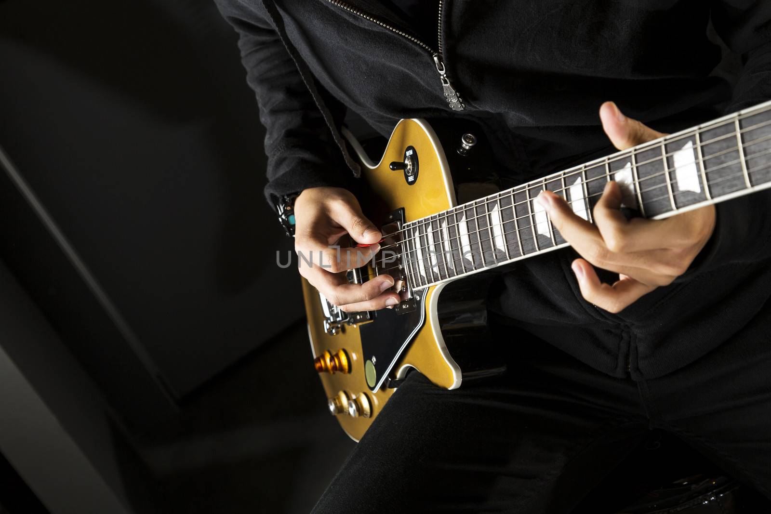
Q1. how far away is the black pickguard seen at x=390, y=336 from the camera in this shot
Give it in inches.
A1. 25.7

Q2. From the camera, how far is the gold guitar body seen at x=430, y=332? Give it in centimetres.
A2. 59.8

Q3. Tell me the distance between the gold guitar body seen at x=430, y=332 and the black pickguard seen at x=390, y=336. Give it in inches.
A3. 2.6

